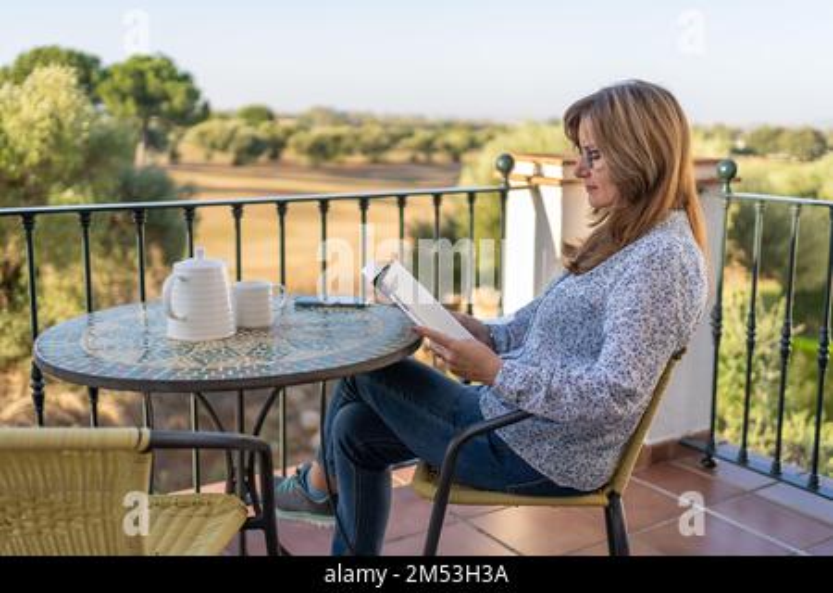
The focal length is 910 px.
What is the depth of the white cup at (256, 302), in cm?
192.2
